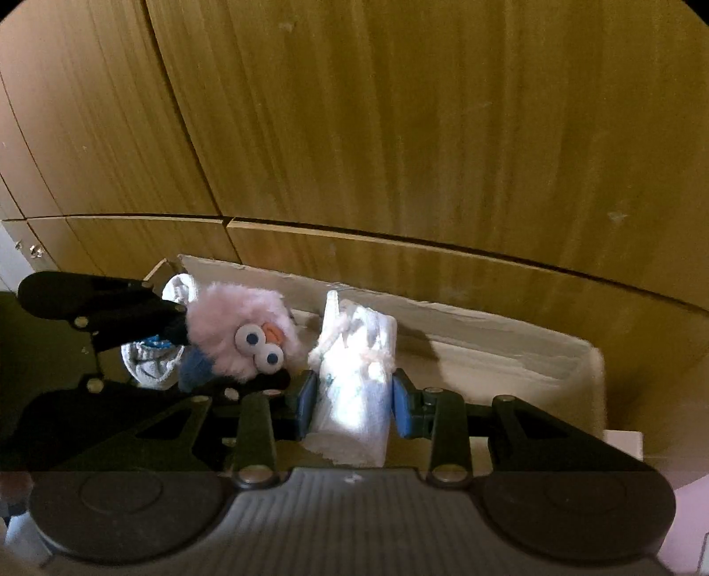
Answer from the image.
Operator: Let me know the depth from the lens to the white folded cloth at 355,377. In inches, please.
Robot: The white folded cloth at 355,377 sits about 5.0 in away.
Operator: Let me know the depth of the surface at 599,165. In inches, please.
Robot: The surface at 599,165 sits about 3.6 in away.
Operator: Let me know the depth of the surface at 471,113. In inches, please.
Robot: The surface at 471,113 sits about 4.0 in away.
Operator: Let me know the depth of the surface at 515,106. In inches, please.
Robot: The surface at 515,106 sits about 3.6 in away.
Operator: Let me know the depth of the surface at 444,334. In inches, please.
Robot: The surface at 444,334 sits about 7.5 in away.
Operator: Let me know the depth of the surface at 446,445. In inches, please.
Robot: The surface at 446,445 sits about 2.6 in away.
